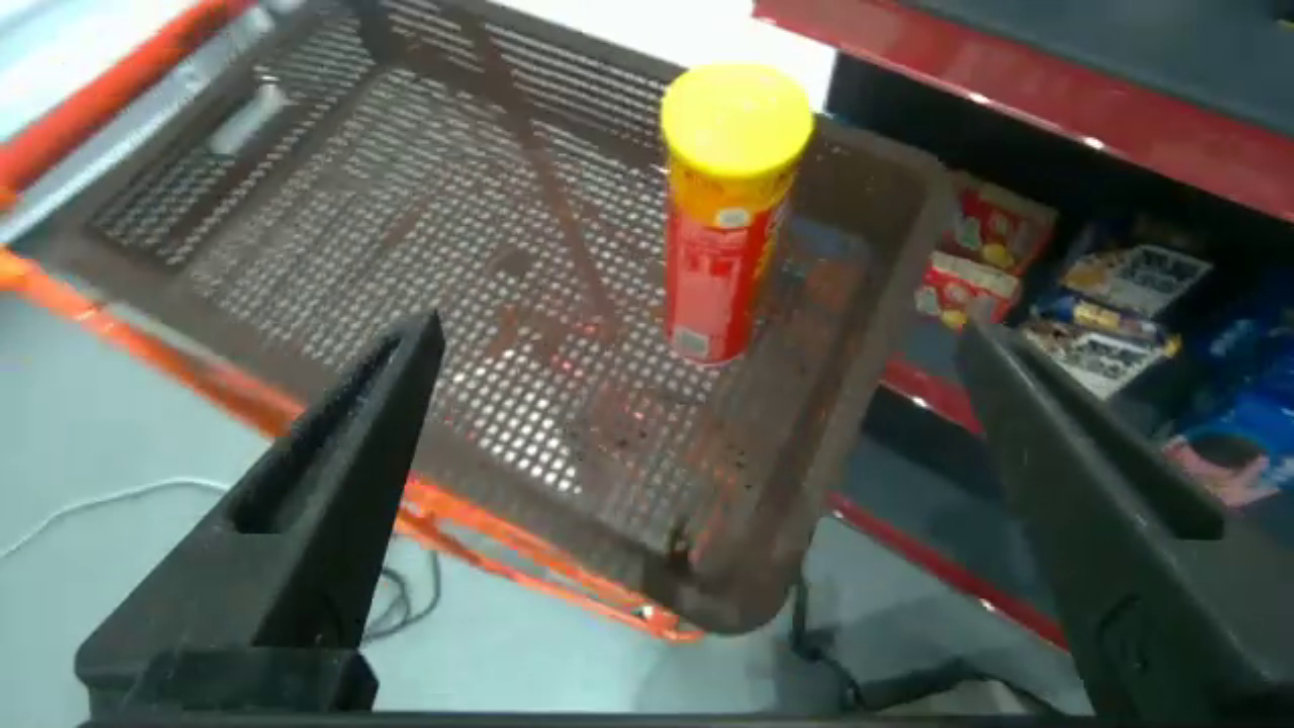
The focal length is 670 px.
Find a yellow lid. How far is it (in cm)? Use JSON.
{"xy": [734, 108], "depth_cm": 33.2}
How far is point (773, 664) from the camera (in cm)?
108.7
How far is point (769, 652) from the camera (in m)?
1.095
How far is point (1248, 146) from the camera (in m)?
0.420
